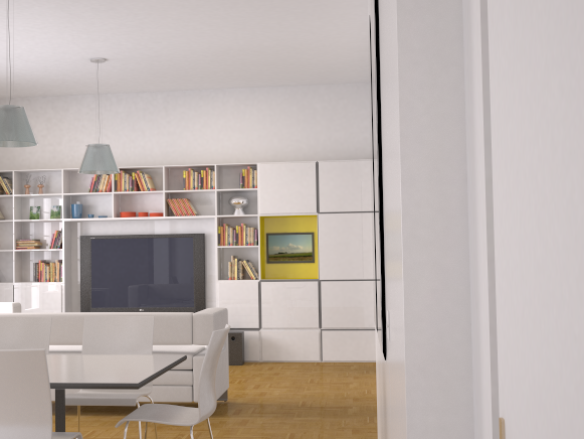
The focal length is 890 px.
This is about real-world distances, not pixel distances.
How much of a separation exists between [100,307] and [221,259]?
171 cm

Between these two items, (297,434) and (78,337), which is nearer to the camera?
(297,434)

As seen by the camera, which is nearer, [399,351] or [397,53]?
[397,53]

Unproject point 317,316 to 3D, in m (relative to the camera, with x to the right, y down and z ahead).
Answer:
(0.30, 1.19, 11.03)

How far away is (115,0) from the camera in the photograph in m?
7.48

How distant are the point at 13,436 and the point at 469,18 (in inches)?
108

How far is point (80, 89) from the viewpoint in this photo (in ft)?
37.2

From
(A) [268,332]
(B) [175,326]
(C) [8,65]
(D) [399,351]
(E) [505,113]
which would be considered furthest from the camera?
(A) [268,332]

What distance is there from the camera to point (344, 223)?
1105cm

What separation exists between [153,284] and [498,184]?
10058 mm

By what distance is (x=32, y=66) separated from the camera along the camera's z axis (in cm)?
994

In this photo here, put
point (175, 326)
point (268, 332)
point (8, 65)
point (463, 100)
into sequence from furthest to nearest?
point (268, 332) → point (8, 65) → point (175, 326) → point (463, 100)

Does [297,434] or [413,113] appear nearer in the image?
[413,113]

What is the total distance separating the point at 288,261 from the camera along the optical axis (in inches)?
448

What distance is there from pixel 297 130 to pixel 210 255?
1.96 meters

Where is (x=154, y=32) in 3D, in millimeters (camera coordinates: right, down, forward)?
(-1342, -1818, 8606)

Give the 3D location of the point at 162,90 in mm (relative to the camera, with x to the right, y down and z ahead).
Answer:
(-1698, -1692, 11574)

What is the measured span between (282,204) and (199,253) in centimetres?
127

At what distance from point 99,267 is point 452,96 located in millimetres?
9698

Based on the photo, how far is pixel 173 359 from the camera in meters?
5.12

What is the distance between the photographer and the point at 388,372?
11.6ft

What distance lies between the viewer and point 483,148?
174cm

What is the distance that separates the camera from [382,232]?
374cm
